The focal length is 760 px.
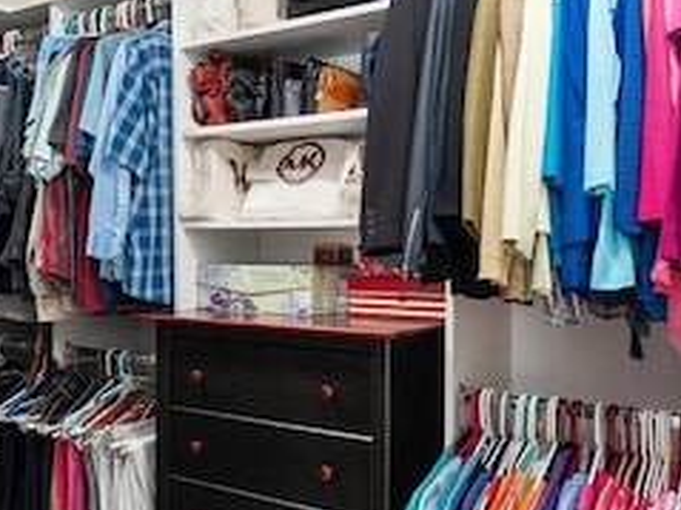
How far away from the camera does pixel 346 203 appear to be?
7.03ft

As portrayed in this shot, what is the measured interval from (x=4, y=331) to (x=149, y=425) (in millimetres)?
1126

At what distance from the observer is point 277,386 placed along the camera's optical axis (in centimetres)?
190

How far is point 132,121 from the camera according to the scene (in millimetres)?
2274

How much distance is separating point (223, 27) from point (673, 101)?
1397 mm

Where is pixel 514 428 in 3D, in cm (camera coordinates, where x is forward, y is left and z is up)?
(183, -42, -42)

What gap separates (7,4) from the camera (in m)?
3.25

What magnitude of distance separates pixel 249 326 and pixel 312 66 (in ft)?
2.71

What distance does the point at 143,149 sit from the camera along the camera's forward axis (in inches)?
90.3

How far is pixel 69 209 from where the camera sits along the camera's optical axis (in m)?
2.40

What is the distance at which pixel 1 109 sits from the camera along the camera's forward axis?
256 cm

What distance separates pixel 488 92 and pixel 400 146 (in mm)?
216

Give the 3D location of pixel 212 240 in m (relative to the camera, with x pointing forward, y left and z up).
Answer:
(2.46, 0.41, 0.05)

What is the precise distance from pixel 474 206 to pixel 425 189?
0.11m

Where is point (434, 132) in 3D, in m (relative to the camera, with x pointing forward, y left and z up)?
(1.59, -0.20, 0.26)

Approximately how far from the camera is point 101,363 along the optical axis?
9.23ft

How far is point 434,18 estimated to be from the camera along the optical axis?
1.64 metres

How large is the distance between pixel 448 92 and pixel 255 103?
0.96m
